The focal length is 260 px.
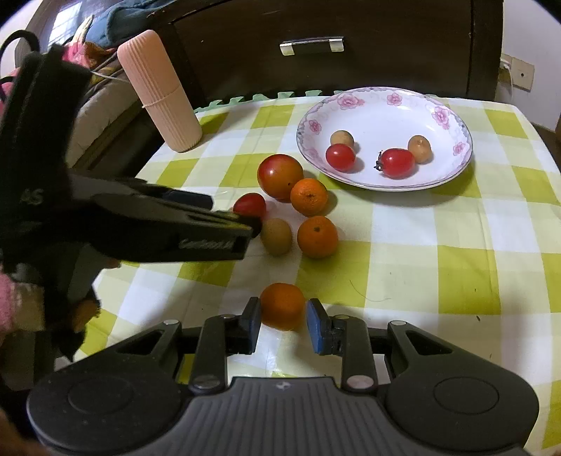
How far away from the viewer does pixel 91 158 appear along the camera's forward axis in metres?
0.304

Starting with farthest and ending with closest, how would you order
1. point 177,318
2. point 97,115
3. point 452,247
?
point 97,115 > point 177,318 > point 452,247

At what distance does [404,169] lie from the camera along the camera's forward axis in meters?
0.211

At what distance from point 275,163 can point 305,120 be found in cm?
8.0

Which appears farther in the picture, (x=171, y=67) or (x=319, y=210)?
(x=171, y=67)

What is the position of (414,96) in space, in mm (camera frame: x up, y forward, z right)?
(180, 253, 161)

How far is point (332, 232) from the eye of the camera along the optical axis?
19.8 centimetres

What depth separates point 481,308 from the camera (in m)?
0.150

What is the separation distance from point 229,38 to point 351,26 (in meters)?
0.190

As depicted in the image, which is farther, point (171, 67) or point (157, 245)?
point (171, 67)

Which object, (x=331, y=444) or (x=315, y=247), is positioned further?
(x=315, y=247)

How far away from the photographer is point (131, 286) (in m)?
0.239

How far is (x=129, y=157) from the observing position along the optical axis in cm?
36.9

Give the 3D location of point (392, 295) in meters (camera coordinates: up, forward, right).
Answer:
(-0.038, 0.179, 0.081)

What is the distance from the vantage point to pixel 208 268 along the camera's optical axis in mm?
231

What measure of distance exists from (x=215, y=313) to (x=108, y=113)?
35.8 cm

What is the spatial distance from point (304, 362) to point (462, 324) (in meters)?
0.119

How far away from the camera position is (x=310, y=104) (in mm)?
341

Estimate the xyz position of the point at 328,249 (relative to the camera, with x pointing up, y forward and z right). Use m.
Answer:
(-0.004, 0.198, 0.035)

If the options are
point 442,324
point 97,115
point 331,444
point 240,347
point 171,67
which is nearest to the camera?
point 331,444

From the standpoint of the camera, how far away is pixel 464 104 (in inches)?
10.33

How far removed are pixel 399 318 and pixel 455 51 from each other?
0.351 m

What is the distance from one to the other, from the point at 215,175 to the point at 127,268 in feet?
0.497
